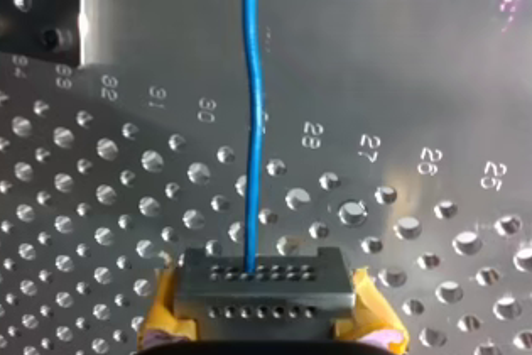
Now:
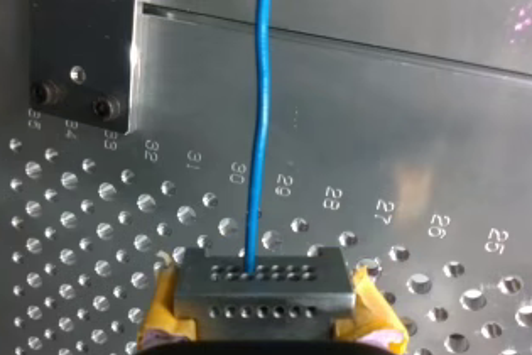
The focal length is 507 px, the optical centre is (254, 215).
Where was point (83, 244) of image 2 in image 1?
[41, 198]
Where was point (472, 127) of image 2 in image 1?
[467, 45]
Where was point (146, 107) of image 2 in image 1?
[100, 35]
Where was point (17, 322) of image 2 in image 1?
out of view
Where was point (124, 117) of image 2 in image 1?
[76, 48]
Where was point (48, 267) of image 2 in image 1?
[5, 226]
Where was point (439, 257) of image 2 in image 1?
[430, 197]
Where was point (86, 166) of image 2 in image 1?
[39, 109]
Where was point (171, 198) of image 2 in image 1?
[134, 143]
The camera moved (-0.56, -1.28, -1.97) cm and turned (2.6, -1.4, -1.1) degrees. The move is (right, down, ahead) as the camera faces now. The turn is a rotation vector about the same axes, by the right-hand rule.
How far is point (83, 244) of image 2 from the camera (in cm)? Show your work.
In image 1: (41, 198)
Lens distortion: small
With the camera's turn undone = (41, 198) rotated by (-2.6, 1.4, 1.1) degrees = (56, 217)
Shift in x = 56 - 83 = -27 px
Pixels from centre = 56 - 254 = -198 px
Depth = (focal length × move right - pixels from centre × move ahead) / shift = (507 × (-0.56) - (-198) × (-1.97)) / (-27) = (-283.92 - 390.06) / (-27) = -673.98 / (-27) = 25.0 cm
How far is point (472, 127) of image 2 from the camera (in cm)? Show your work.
In image 1: (467, 45)
Lens distortion: small
With the camera's turn undone = (467, 45) rotated by (-2.6, 1.4, 1.1) degrees = (482, 73)
Shift in y = 73 - 127 = -54 px
Pixels from centre = 73 - 215 = -142 px
Depth = (focal length × move down - pixels from centre × move ahead) / shift = (507 × (-1.28) - (-142) × (-1.97)) / (-54) = (-648.96 - 279.74) / (-54) = -928.7 / (-54) = 17.2 cm
